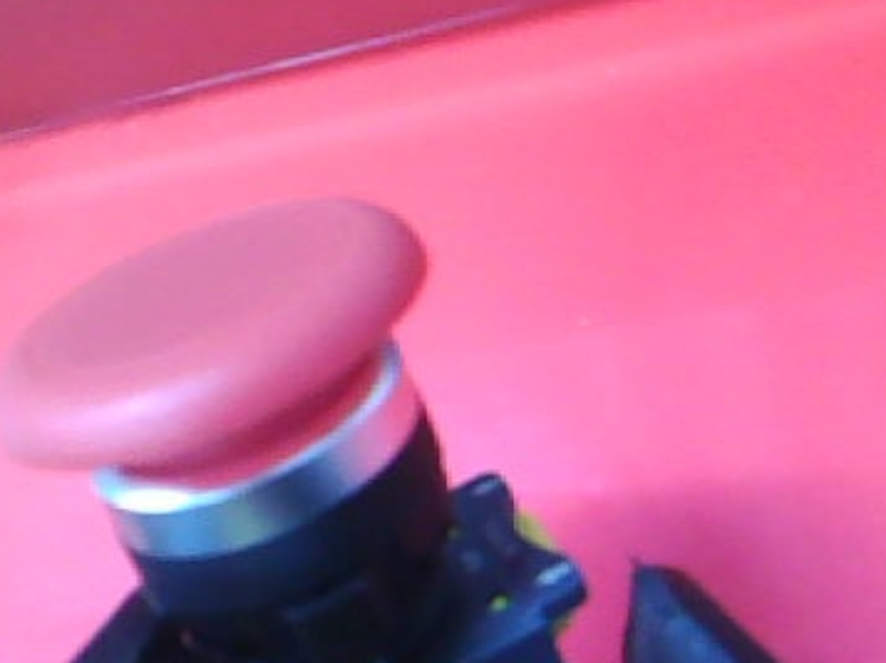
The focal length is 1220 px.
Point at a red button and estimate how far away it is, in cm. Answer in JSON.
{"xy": [212, 351], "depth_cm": 9.4}
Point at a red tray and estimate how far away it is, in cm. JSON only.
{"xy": [812, 304], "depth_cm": 18.1}
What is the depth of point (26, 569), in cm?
19.8
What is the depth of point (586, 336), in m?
0.190
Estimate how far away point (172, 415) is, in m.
0.092
